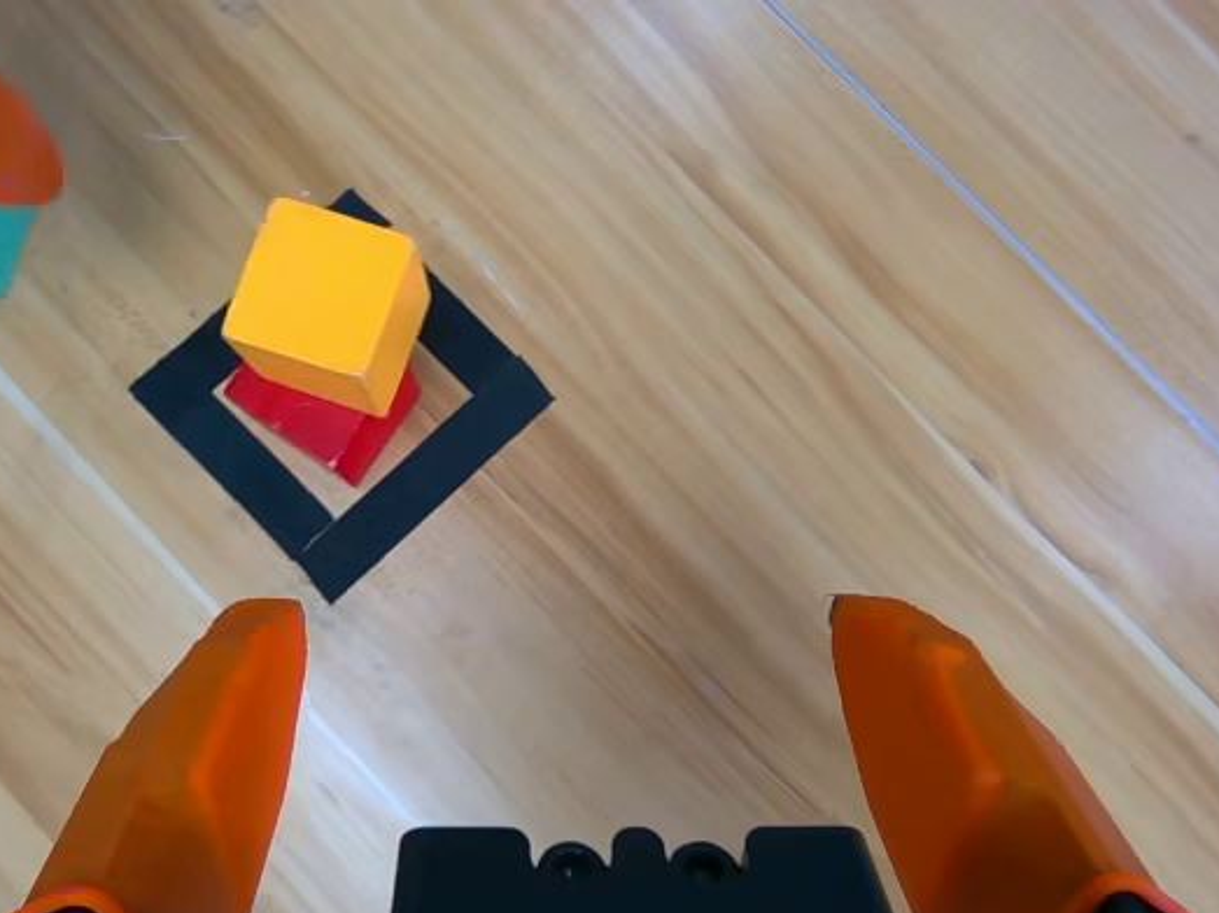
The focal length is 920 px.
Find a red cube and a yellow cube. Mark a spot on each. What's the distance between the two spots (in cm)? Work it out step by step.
Red cube: pixel (311, 422), depth ~ 26.8 cm
Yellow cube: pixel (325, 289), depth ~ 22.9 cm
Difference across the image ~ 3.0 cm
Depth difference = 26.8 - 22.9 = 3.9 cm
Straight-line distance = sqrt(difference across the image**2 + depth difference**2) = sqrt(3.0**2 + 3.9**2) = 4.9 cm
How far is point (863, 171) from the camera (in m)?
0.316
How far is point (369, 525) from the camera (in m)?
0.306
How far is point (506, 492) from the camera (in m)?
0.307
